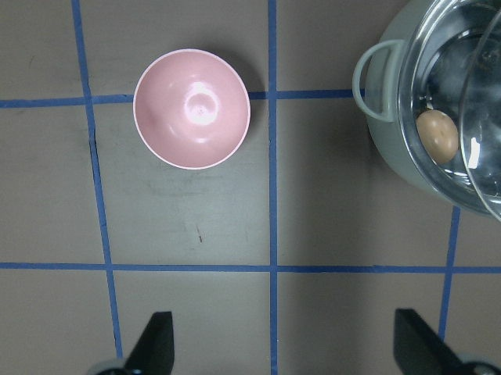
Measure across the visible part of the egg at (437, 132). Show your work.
Physical size ≈ 5.6 cm
Edges: (427, 111), (451, 159)
Size in the image = √((451 − 427)² + (159 − 111)²) = 54 px
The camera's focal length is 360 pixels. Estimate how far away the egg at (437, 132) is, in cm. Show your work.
Distance = focal length × physical size / size in the image = 360 × 5.6 / 54 = 37.3 cm
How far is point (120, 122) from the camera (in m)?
0.477
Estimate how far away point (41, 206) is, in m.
0.515
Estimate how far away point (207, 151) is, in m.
0.457
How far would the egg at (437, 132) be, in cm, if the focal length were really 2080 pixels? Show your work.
Distance = focal length × physical size / size in the image = 2080 × 5.6 / 54 = 215.7 cm
